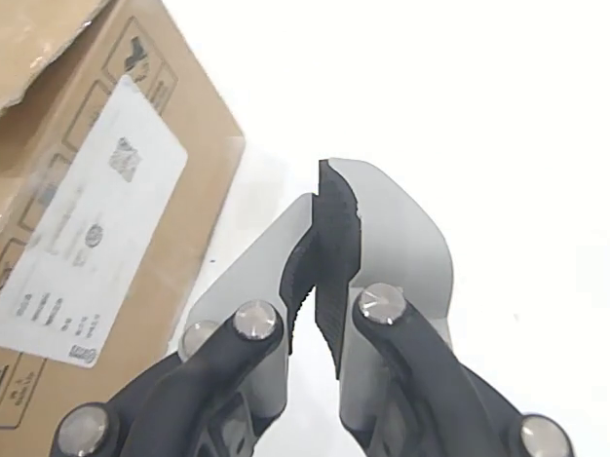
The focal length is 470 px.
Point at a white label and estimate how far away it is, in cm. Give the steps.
Pixel: (57, 305)
Opposite edges: (33, 354), (160, 117)
Span in pixels = sqrt((160 - 33)^2 + (354 - 117)^2) = 269 px
True span ≈ 12.8 cm
Depth = focal length * true span / span in pixels = 470 * 12.8 / 269 = 22.4 cm
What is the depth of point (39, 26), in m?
0.202
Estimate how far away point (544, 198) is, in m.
0.296
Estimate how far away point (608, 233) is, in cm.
27.9
